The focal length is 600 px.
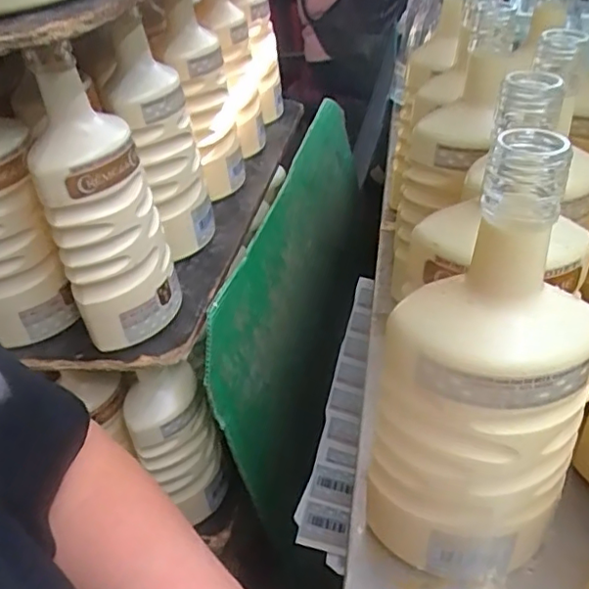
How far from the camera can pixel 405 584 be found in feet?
1.15

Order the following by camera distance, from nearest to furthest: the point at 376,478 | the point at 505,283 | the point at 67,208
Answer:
the point at 505,283 → the point at 376,478 → the point at 67,208

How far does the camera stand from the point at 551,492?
0.32 m

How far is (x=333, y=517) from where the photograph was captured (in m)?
0.55

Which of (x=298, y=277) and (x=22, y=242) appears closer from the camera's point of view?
(x=22, y=242)

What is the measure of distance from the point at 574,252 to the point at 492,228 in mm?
96

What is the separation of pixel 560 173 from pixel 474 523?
7.46 inches

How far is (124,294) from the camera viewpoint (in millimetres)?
476

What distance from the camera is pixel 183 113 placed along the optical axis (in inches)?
21.05

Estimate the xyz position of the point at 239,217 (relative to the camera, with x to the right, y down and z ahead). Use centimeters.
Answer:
(-6.0, -8.4, 65.1)

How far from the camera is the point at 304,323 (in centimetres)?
70.1

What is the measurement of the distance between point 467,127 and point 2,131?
13.09 inches

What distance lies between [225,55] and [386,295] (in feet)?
1.01

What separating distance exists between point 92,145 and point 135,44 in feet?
0.42

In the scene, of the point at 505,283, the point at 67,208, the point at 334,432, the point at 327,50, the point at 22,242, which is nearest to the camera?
the point at 505,283

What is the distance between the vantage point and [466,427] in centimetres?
27.7

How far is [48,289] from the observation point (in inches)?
19.60

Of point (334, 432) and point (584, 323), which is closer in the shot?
point (584, 323)

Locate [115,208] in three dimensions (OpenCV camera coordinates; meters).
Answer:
(-0.131, -0.063, 0.439)

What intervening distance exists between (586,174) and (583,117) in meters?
0.10

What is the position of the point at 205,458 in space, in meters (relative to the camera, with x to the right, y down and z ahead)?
(-0.093, 0.172, 0.628)

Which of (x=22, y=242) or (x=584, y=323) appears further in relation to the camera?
(x=22, y=242)

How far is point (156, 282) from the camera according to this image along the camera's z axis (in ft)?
1.61
